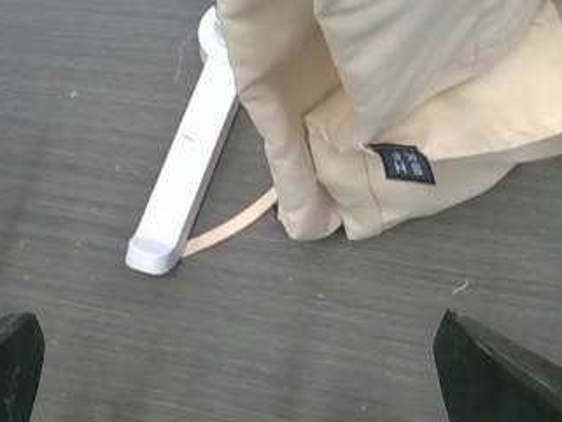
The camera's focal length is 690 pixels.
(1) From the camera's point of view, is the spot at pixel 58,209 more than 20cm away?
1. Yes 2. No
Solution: 1
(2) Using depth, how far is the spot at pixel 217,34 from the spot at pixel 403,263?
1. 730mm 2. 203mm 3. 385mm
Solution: 2
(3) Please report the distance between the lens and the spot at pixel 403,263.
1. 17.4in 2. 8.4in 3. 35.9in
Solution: 1
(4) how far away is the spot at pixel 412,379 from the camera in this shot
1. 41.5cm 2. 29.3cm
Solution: 1
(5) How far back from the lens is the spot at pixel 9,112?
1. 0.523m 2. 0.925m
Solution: 1
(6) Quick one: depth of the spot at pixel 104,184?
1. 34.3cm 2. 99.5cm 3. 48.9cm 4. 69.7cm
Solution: 3
